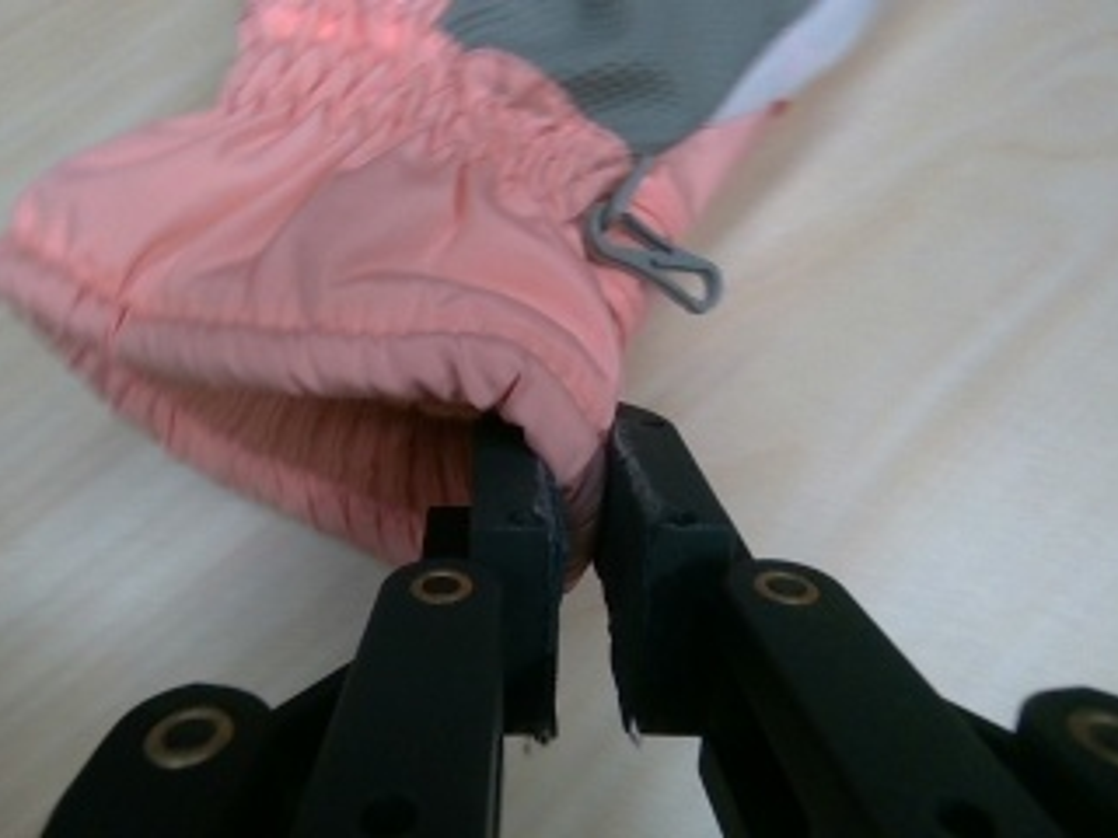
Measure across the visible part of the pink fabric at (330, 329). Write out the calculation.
Actual span ≈ 9.0 cm
Edge pixels: (206, 468), (552, 85)
Span in the image = √((552 − 206)² + (468 − 85)²) = 516 px
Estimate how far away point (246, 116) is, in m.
0.14
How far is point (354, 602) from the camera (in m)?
0.13
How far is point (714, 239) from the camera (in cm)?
15.0
